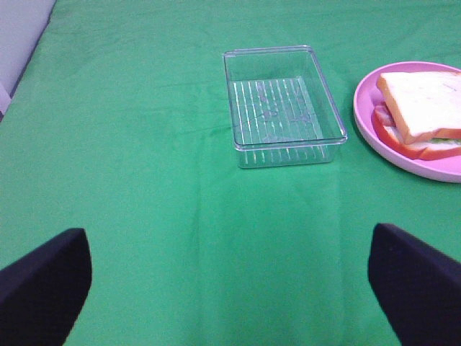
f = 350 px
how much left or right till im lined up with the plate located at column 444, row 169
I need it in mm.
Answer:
265 millimetres right.
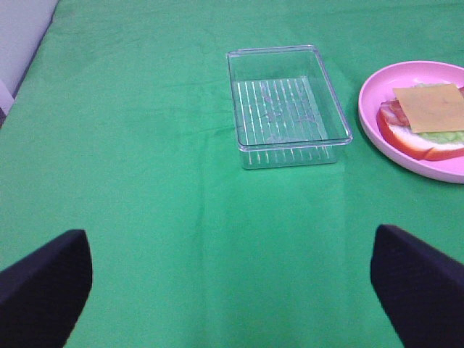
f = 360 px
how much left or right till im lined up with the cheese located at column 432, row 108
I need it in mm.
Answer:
267 millimetres right.
